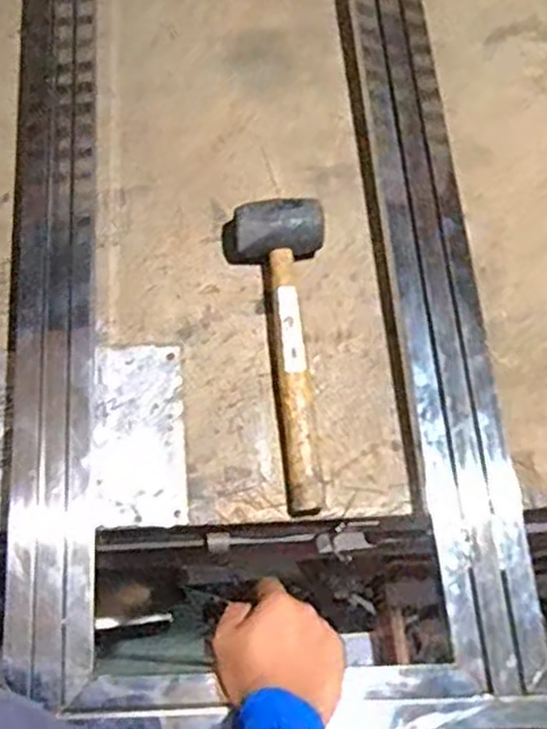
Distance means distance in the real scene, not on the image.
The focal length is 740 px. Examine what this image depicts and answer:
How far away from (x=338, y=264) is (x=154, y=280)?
8.19 inches

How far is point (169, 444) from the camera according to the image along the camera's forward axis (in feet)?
2.485

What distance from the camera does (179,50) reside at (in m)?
0.956

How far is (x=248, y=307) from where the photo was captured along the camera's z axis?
827 mm

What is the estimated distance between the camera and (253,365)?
80.2 centimetres

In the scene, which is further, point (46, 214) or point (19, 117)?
point (19, 117)

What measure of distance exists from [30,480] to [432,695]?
0.405m

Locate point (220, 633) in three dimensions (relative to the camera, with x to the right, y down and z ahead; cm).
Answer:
(-4.7, 23.2, 64.4)

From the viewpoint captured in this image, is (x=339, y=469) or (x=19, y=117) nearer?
(x=339, y=469)

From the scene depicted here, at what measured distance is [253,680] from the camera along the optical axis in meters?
0.599

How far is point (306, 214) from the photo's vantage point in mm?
808

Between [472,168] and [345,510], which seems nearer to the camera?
[345,510]

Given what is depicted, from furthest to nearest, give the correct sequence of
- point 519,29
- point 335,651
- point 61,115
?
point 519,29 → point 61,115 → point 335,651

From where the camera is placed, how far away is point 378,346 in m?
0.818

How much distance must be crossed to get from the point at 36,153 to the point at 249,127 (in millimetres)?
266

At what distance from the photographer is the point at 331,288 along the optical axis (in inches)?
33.05

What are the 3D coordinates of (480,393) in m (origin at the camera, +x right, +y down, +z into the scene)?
(0.202, 0.028, 0.765)

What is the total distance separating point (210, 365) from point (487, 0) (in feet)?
2.066

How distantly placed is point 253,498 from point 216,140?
17.45 inches

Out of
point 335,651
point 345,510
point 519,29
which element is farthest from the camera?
point 519,29

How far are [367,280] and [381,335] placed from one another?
0.070 metres

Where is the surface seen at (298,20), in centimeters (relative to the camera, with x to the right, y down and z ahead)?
(3.1, -45.7, 98.9)

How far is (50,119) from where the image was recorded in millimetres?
853
